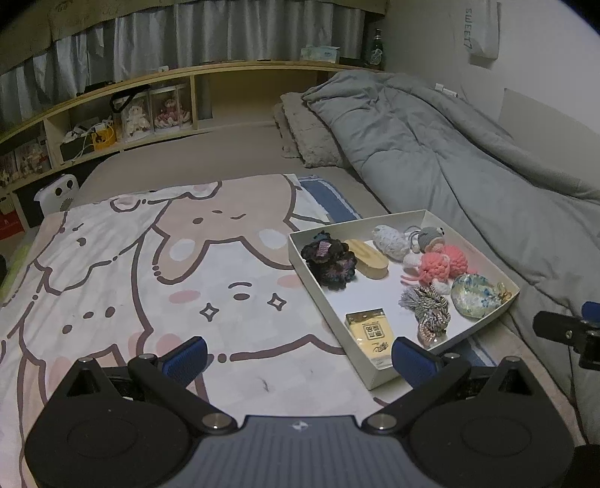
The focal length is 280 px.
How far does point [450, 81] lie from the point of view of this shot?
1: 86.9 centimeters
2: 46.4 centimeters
1
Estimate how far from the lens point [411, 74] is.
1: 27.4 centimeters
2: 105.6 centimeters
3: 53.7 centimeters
2
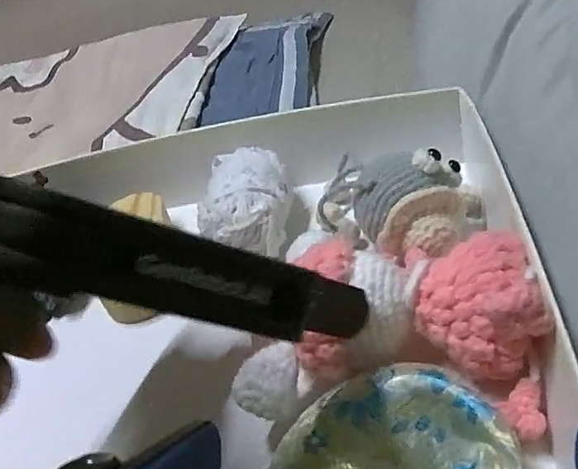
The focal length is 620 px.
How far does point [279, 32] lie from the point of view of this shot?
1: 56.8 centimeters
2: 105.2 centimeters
1
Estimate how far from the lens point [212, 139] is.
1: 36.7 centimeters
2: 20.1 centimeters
1
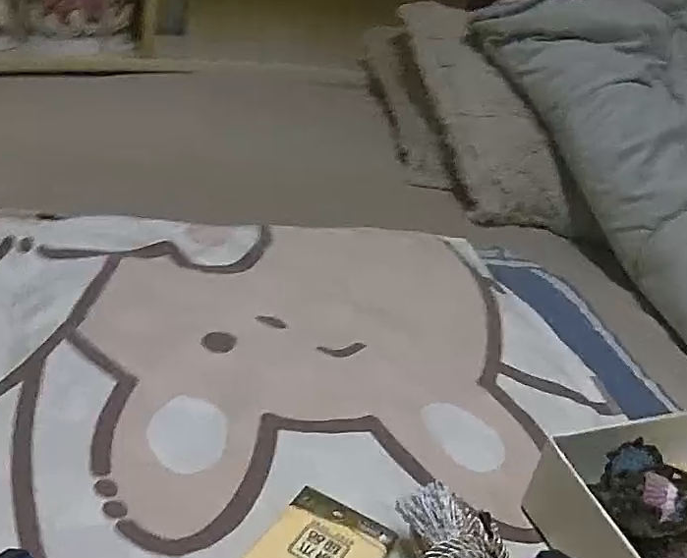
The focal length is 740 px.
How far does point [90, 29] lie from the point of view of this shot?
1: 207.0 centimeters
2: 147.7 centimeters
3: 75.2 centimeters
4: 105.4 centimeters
4
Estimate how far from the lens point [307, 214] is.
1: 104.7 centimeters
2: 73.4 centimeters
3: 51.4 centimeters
2
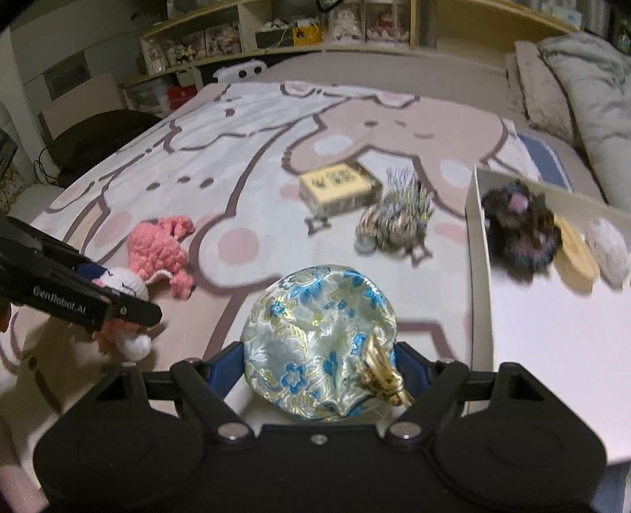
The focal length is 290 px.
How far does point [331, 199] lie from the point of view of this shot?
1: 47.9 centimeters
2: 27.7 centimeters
2
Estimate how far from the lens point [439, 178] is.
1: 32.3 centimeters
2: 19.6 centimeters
1
